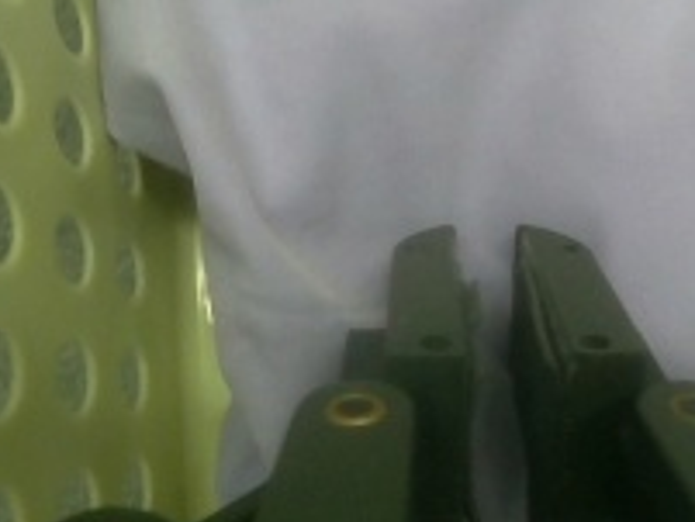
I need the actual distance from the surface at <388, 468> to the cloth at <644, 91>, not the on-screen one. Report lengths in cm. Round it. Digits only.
6

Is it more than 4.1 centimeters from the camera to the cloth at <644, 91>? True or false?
true

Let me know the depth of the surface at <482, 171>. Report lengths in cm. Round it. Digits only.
10

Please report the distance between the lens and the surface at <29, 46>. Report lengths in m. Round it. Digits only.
0.09

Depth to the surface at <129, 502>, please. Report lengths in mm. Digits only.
102

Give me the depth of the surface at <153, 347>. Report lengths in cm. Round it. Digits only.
11

